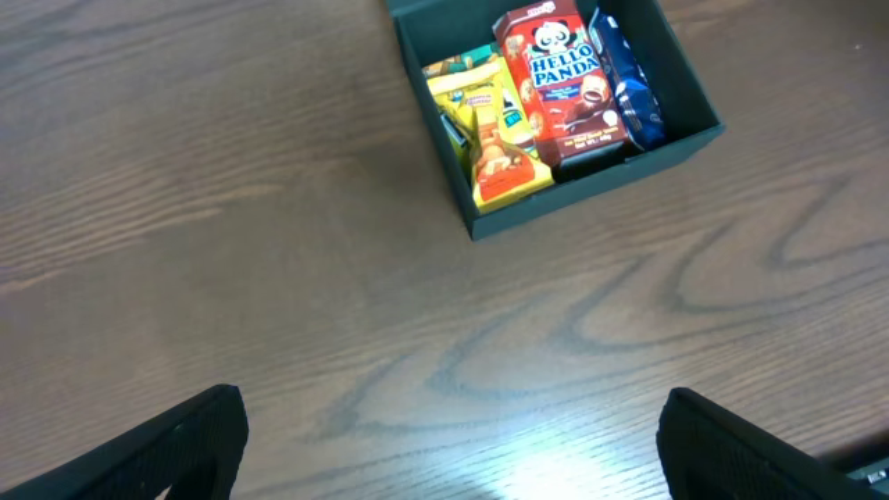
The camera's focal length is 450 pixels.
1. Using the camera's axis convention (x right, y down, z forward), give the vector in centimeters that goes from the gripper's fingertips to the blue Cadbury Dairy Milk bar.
(16.3, -15.2, 28.4)
